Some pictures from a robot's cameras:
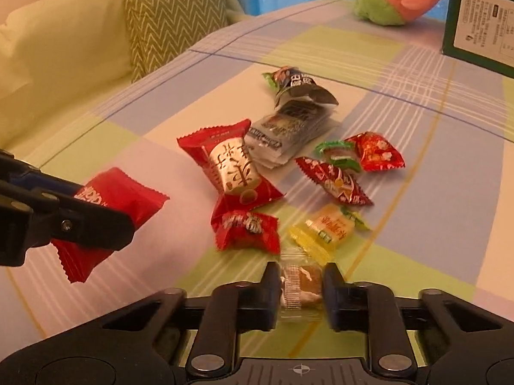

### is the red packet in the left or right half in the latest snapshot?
right

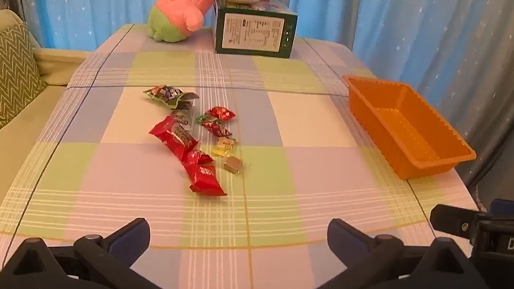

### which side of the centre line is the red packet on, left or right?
left

